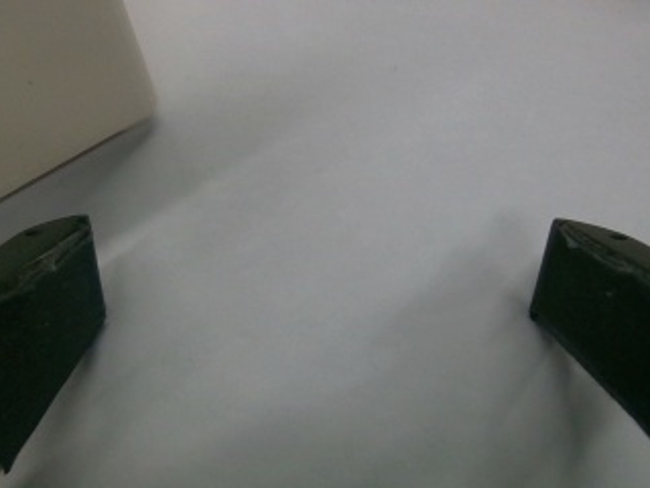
Question: Compute the depth of pixel (226, 155) in camera coordinates. Measure in inches. No need to be exact.
Answer: 4 inches

Question: Say which is nearer to the lens: pixel (244, 466) or pixel (602, 147).
Answer: pixel (244, 466)

Question: Need to know if pixel (196, 177) is further from the camera than pixel (118, 452).
Answer: yes

Question: please estimate depth for pixel (29, 155)
Measure in inches. No need to be exact.
Answer: 3 inches

